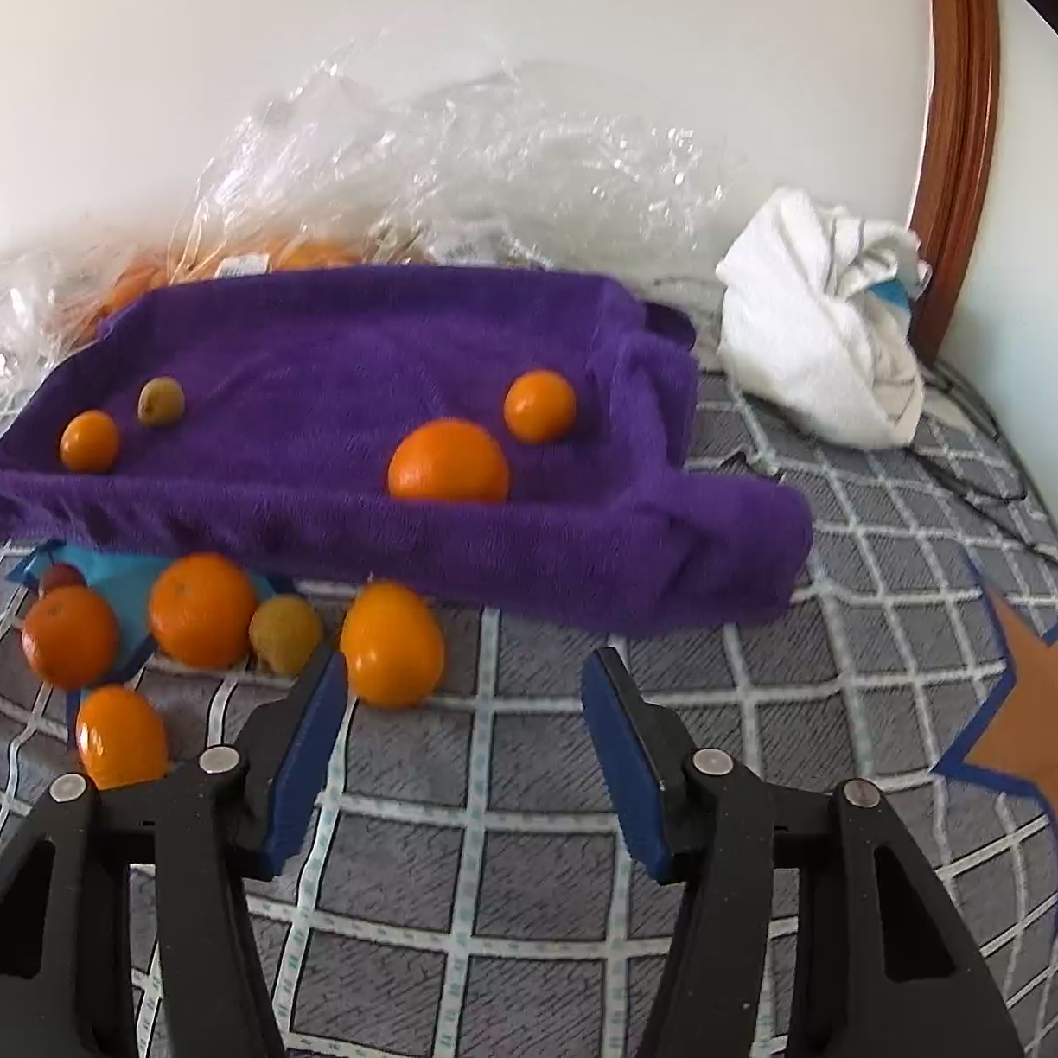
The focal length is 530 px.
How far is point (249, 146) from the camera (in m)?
0.32
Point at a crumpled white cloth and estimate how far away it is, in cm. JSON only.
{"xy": [825, 324], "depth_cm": 20.5}
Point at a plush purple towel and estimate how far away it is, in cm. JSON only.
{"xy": [366, 419], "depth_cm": 24.8}
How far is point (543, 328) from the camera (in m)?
0.30
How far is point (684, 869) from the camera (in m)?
0.06
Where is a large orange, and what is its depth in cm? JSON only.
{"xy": [449, 462], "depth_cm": 17.6}
